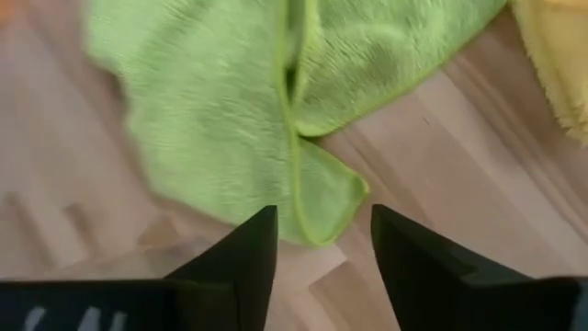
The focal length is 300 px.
Input: Need depth of the point at (281,158) from the camera.
A) 86 millimeters
B) 185 millimeters
C) 40 millimeters
Output: B
Input: Is the distance from the camera to the point at (138,65) smaller than the distance from the camera to the point at (118,292)?
A) No
B) Yes
Output: A
Input: How far is the point at (387,222) from the point at (118,292)?
A) 51 millimeters
B) 73 millimeters
Output: B
